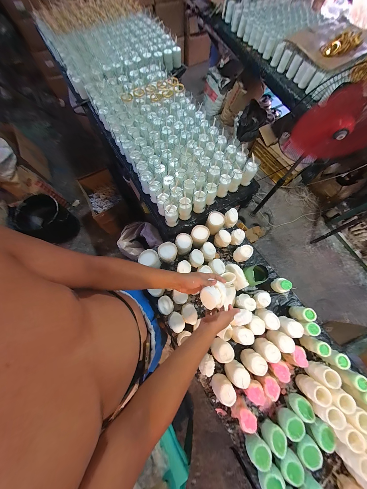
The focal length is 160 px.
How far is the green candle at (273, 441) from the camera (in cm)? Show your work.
Edges: (263, 421), (285, 455)
Real size ≈ 14.2 cm
Apparent size = √((285 - 263)² + (455 - 421)²) = 40 px
Distance = focal length · real size / apparent size = 160 · 14.2 / 40 = 56.8 cm
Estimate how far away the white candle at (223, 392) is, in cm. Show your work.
Edges: (215, 374), (232, 405)
Real size ≈ 13.1 cm
Apparent size = √((232 - 215)² + (405 - 374)²) = 35 px
Distance = focal length · real size / apparent size = 160 · 13.1 / 35 = 59.9 cm
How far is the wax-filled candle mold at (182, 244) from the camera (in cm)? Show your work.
Edges: (183, 233), (183, 255)
Real size ≈ 10.8 cm
Apparent size = 255 - 233 = 22 px
Distance = focal length · real size / apparent size = 160 · 10.8 / 22 = 78.5 cm
